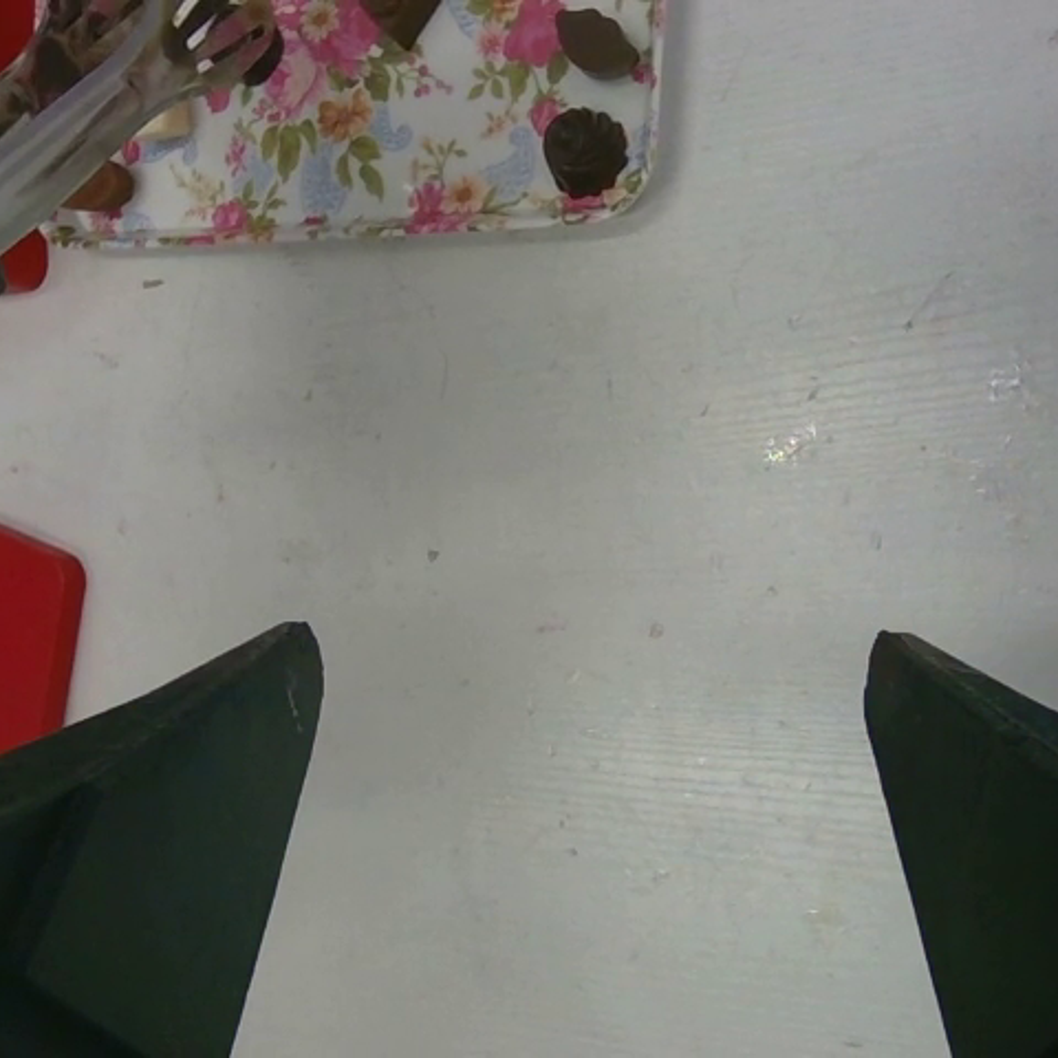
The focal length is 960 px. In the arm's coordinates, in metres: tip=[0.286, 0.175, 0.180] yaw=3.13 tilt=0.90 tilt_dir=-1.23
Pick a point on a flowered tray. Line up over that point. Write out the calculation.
Flowered tray: at (380, 144)
Going straight down, the gripper lands at: (815, 561)
Gap right in the image ≈ -0.167 m
Gap up in the image ≈ 0.155 m
Image right, in the arm's axes = (cos(yaw), sin(yaw)) = (cos(3.13), sin(3.13)) = (-1.000, 0.012)
Image up, in the arm's axes = (-sin(yaw), cos(yaw)) = (-0.012, -1.000)
Move = gap right · image right + gap up · image up = -0.167 · (-1.000, 0.012) + 0.155 · (-0.012, -1.000) = (0.165, -0.157) m
Goal = tip + move = (0.286, 0.175) + (0.165, -0.157) = (0.451, 0.018) m
Length of the move = √(0.165² + (-0.157)²) = 0.228 m
Already lined up (within 0.02 m)? 0.228 ≥ 0.02, so no
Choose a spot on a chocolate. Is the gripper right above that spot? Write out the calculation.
Chocolate: at (587, 142)
Going straight down, the gripper lands at: (815, 561)
Gap right in the image ≈ -0.076 m
Gap up in the image ≈ 0.141 m
Image right, in the arm's axes = (cos(yaw), sin(yaw)) = (cos(3.13), sin(3.13)) = (-1.000, 0.012)
Image up, in the arm's axes = (-sin(yaw), cos(yaw)) = (-0.012, -1.000)
Move = gap right · image right + gap up · image up = -0.076 · (-1.000, 0.012) + 0.141 · (-0.012, -1.000) = (0.074, -0.142) m
Goal = tip + move = (0.286, 0.175) + (0.074, -0.142) = (0.360, 0.033) m
Length of the move = √(0.074² + (-0.142)²) = 0.160 m
Lined up (within 0.02 m)? 0.160 ≥ 0.02, so no
